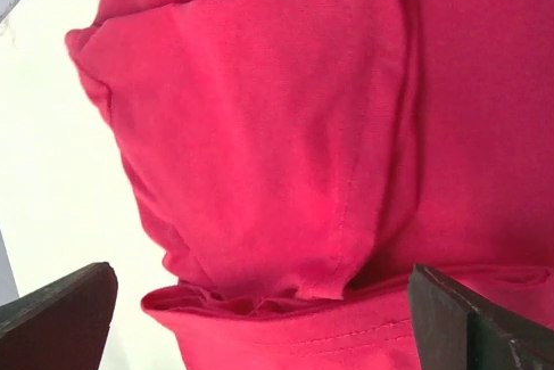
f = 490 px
What lateral offset do the fingertips have to make up to be aligned with the pink cloth near (331, 85), in centimetres? Answer in JSON. Use signs: + is left.
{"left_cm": -2.6}
How much approach distance remains between the fingertips and the pink cloth near (331, 85), in centimetres? Answer in JSON.
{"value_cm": 6.3}
